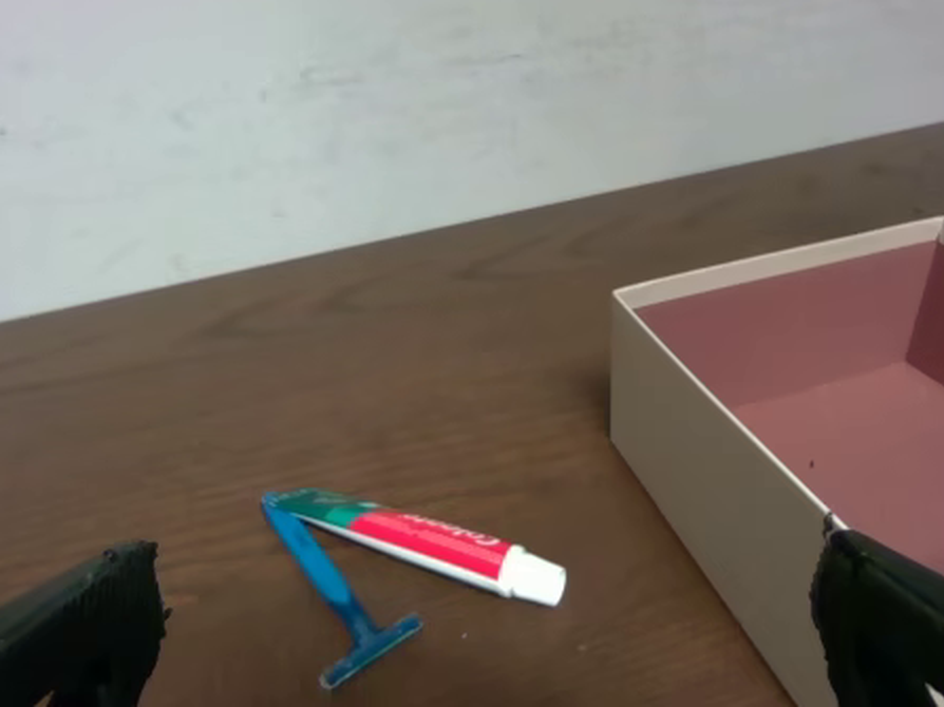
The distance between the lens and the tube at pixel column 457, row 551 is 29.1 cm.
The lateral shift required before the jaws line up with the tube at pixel column 457, row 551 is 0.7 cm left.
